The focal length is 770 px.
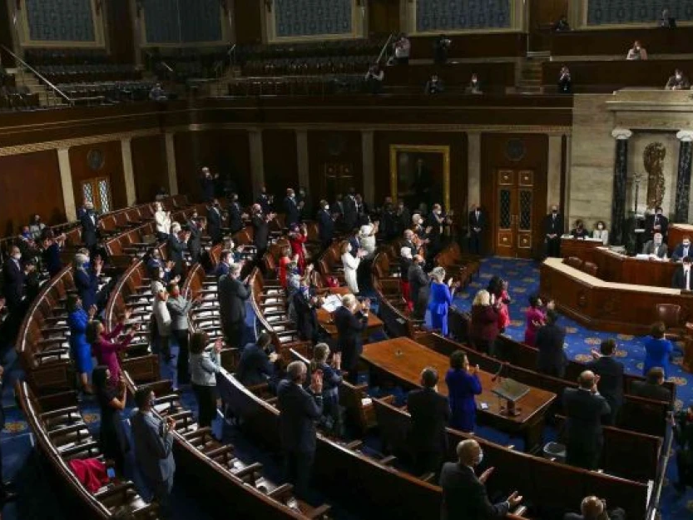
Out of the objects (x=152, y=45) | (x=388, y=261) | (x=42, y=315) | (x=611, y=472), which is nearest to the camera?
(x=611, y=472)

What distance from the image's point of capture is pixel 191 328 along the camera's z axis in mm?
10318

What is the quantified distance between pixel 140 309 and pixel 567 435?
23.5 feet

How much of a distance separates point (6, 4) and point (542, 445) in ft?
57.0

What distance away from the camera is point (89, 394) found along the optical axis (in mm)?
10044

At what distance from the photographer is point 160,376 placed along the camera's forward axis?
34.2 ft

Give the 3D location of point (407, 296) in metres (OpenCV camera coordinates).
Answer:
(1.06, 0.64, 13.31)

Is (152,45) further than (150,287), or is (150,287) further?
(152,45)

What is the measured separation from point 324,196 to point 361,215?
3.32 m

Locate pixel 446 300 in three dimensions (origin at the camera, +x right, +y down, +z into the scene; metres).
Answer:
(1.50, 0.61, 11.41)

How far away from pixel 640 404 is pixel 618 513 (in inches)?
112

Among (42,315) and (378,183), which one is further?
(378,183)

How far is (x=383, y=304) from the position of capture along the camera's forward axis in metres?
11.7

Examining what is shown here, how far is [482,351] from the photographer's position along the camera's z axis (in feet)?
33.8

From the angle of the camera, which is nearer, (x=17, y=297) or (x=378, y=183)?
(x=17, y=297)

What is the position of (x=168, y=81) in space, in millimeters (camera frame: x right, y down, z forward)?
(-5231, -5268, 22819)

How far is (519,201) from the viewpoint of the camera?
714 inches

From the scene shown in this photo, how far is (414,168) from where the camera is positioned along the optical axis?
19.4m

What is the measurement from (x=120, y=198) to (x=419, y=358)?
12.4 m

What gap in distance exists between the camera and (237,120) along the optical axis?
70.5ft

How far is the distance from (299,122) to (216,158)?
9.94ft

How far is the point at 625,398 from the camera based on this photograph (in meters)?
8.23

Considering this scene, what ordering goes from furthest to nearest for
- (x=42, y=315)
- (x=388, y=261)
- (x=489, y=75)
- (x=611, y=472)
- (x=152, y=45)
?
1. (x=152, y=45)
2. (x=489, y=75)
3. (x=388, y=261)
4. (x=42, y=315)
5. (x=611, y=472)
